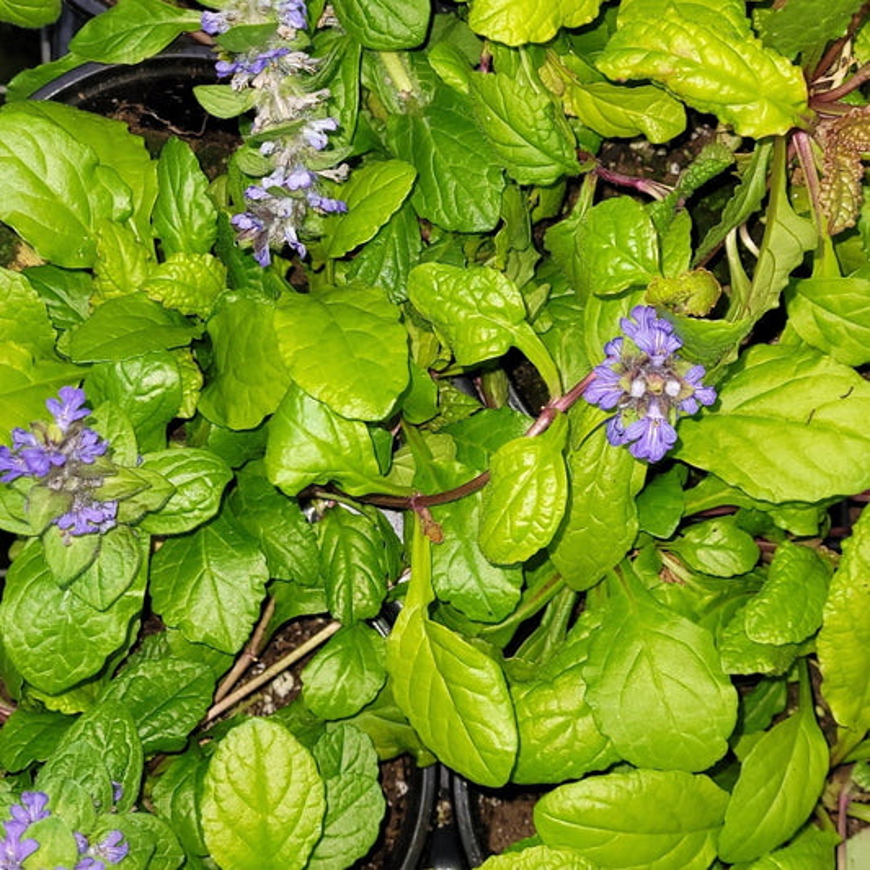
Query: The plant stem located at x=273, y=671 vs the green leaf located at x=658, y=683: how much deeper into the scene is the first? Roughly is fine.
Result: approximately 3 inches
Query: Is the gap between the camera and the black plastic pot located at x=146, y=92 smaller than 20 inches?
Result: no
Query: closer one? the spot at pixel x=118, y=98 / the flower cluster located at x=647, y=386
Result: the flower cluster located at x=647, y=386
Query: What is the true 3D distance from the black plastic pot located at x=146, y=92 to the flower cluster located at x=647, y=386? Roughly is fine.
Result: approximately 10 inches
Query: Tell me how far into the scene the spot at pixel x=477, y=728 sits, measured from the camera. Roughly is fine.
Result: approximately 21 inches
Query: In this picture, how far from the camera is the spot at pixel x=828, y=266? Roughly is fine.
Result: approximately 22 inches
Query: What is the distance between the green leaf located at x=658, y=683 and the plant stem located at x=273, y=671, measured point to point? Roughly is fine.
Result: approximately 6 inches
Query: How far into the scene is the spot at pixel x=348, y=591, counting from the camera? Roughly is fine.
Result: approximately 23 inches
